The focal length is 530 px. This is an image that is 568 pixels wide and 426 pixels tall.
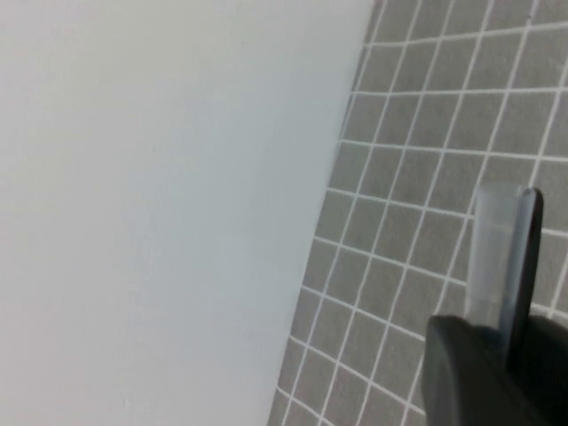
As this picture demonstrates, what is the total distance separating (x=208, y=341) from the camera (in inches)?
20.04

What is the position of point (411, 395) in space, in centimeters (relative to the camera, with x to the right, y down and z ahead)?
(11.1, 14.8, 45.6)

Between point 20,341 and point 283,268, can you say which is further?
point 283,268

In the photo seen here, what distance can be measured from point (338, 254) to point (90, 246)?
0.851ft

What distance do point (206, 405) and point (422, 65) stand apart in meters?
0.407

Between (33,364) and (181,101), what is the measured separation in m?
0.240

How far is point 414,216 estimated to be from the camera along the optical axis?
51.1 cm

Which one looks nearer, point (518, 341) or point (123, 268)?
point (518, 341)

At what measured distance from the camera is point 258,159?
1.707ft

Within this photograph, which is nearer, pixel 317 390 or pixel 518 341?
pixel 518 341

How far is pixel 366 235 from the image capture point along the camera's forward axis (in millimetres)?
553

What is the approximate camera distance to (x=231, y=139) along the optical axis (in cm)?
49.6

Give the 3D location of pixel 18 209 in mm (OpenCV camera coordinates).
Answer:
(-190, -8, 391)

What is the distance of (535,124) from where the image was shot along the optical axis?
456mm

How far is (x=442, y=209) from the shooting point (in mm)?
490

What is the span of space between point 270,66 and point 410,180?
0.176 metres

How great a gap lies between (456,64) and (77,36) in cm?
34.8

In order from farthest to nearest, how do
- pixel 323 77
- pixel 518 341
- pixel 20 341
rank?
pixel 323 77 > pixel 20 341 > pixel 518 341

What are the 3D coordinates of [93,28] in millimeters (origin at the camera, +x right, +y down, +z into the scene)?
(-141, -145, 408)

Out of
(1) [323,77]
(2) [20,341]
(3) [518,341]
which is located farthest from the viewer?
(1) [323,77]

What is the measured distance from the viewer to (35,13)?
0.382 m

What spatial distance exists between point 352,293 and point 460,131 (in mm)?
188

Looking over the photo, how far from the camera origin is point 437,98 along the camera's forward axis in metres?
0.535
